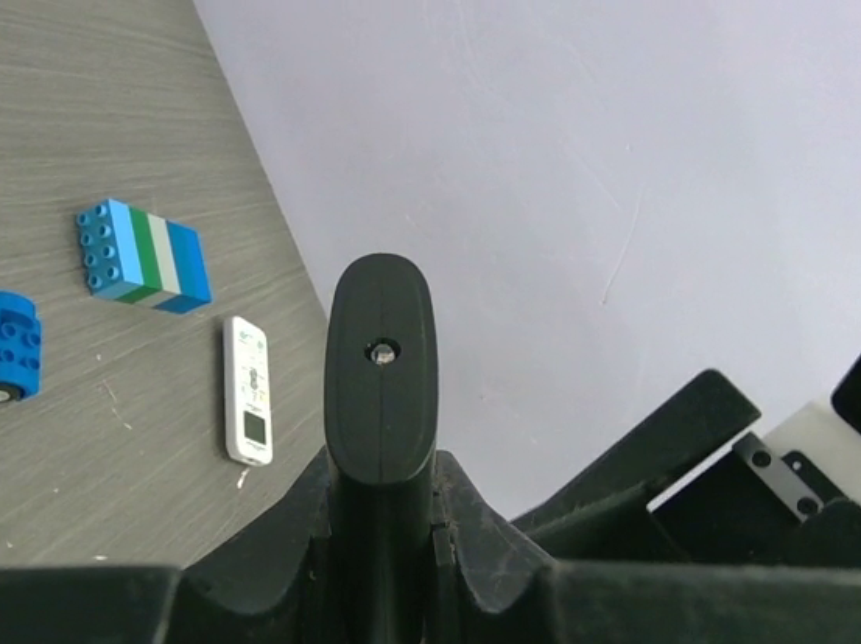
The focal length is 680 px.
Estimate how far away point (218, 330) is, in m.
0.608
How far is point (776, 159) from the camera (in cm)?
68.0
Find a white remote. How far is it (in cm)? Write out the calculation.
Position in the image: (248, 389)
Endpoints: (245, 320), (249, 465)
Size in the image = sqrt((249 - 245)^2 + (465 - 320)^2) = 145 px
Actual size: about 13.3 cm
Depth = focal length * actual size / size in the image = 680 * 13.3 / 145 = 62.4 cm
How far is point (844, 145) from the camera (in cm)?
66.1
